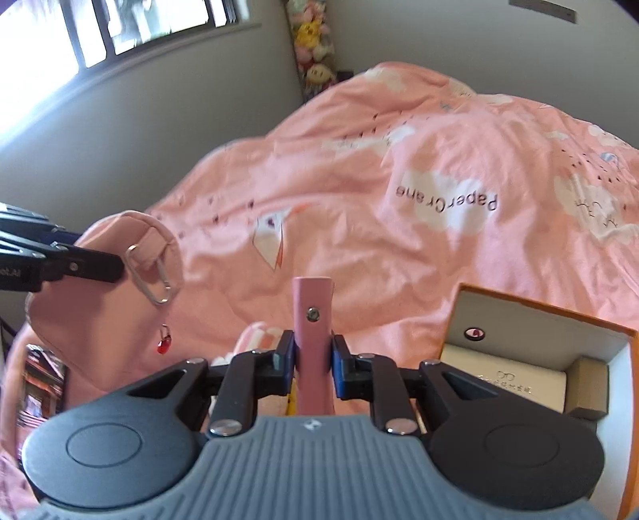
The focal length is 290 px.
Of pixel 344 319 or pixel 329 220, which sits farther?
pixel 329 220

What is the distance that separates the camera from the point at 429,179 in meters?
0.457

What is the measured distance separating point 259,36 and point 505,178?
69.32 inches

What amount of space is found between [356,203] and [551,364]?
0.368 meters

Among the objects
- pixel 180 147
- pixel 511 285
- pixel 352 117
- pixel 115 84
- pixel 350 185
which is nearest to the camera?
pixel 511 285

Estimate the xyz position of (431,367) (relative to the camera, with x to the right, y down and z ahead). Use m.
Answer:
(0.037, 0.031, 0.087)

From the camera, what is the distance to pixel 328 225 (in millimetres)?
423

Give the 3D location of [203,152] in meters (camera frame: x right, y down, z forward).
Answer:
(-0.601, -0.632, 1.456)

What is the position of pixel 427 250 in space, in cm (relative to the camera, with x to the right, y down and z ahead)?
(15.7, -2.6, 39.6)

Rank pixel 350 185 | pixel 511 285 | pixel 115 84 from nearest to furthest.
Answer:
pixel 511 285 < pixel 350 185 < pixel 115 84

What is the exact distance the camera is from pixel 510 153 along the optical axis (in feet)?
1.350

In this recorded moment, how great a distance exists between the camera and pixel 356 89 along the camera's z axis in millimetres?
714

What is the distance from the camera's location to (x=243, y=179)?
0.554 metres

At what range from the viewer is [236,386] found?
2.93 inches

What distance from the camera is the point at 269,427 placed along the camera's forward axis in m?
0.056

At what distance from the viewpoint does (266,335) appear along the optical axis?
272mm

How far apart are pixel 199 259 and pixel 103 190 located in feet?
3.695

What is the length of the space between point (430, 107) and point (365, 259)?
63.4 centimetres

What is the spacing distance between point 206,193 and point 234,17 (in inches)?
61.35

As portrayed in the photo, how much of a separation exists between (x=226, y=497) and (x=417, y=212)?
45.0 cm

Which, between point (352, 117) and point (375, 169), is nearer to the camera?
point (375, 169)

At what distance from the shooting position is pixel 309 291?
0.407 feet

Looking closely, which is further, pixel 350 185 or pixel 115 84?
pixel 115 84
